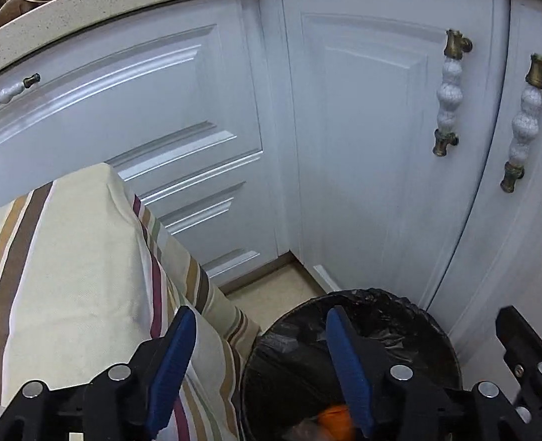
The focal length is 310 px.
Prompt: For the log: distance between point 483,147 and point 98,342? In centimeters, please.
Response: ~32.5 cm

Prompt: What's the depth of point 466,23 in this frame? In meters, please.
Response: ~0.178 m

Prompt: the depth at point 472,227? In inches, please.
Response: ~10.8 in

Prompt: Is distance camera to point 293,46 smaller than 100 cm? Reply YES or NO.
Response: YES

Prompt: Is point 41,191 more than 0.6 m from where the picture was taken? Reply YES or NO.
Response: NO

